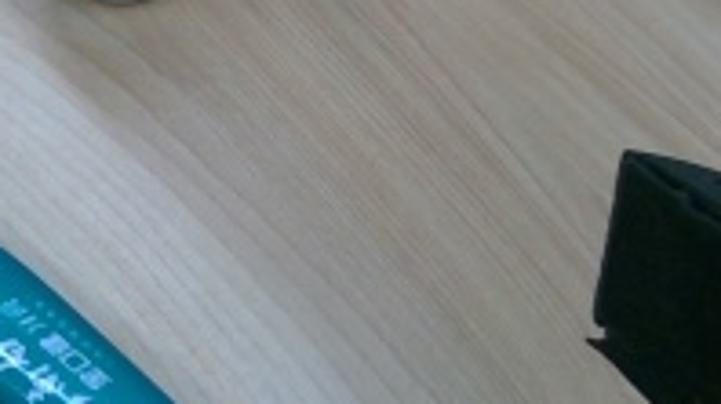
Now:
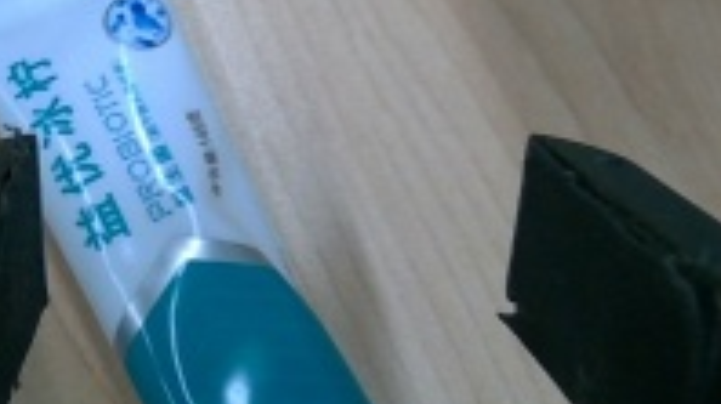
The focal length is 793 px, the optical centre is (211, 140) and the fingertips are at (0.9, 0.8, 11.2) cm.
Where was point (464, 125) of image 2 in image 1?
[64, 116]
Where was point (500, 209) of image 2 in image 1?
[115, 168]
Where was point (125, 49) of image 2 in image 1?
out of view
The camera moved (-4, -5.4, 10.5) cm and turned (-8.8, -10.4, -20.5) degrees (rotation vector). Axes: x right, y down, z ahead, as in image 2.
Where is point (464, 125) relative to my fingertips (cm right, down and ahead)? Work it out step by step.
Match in image 1: (64, 116)
Lens distortion: small
With the camera's turn undone = (64, 116) rotated by (8.8, 10.4, 20.5) degrees = (245, -29)
Parallax in x = 245 - 464 = -219 px
Pixels from centre = 245 - 211 = 34 px
Depth = (focal length × move right - pixels from centre × move ahead) / parallax = (793 × (-4) - 34 × 10.5) / (-219) = (-3172 - 357) / (-219) = -3529 / (-219) = 16.1 cm
Right of the camera = (x - centre x) × depth / focal length = (464 - 211) × 16.1 / 793 = 5.1 cm
Down from the camera = (y - centre y) × depth / focal length = (125 - 140) × 16.1 / 793 = -0.3 cm
Offset = (right, down, depth) - fingertips = (5.1, -0.3, 16.1) - (0.9, 0.8, 11.2) = (4.2, -1.1, 4.9) cm
Would the fingertips close on that exact spot? no
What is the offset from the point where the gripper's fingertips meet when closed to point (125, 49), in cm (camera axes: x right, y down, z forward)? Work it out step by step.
Match in image 1: out of view, so can't triangulate
Depth by eye ≈ 14.5 cm
Right of the camera = (x - centre x) × depth / focal length = (125 - 211) × 14.5 / 793 = -1.6 cm
Down from the camera = (y - centre y) × depth / focal length = (49 - 140) × 14.5 / 793 = -1.7 cm
Offset = (right, down, depth) - fingertips = (-1.6, -1.7, 14.5) - (0.9, 0.8, 11.2) = (-2.5, -2.5, 3.3) cm
Would the fingertips close on that exact spot? no
